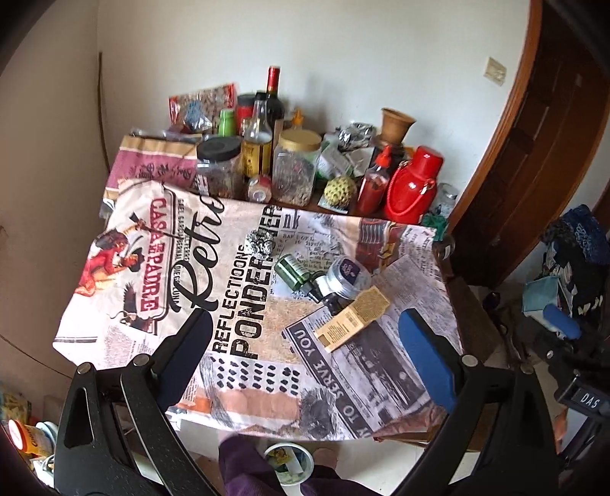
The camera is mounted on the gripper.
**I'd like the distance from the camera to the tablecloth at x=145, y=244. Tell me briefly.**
About 40.0 cm from the camera.

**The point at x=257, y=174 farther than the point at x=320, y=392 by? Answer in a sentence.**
It's 26.7 cm deeper.

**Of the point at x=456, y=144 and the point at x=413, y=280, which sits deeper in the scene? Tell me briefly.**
The point at x=456, y=144.

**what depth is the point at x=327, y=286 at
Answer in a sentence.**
The camera is 37.1 cm from the point at x=327, y=286.

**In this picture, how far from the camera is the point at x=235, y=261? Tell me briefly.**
Maybe 41.2 cm.

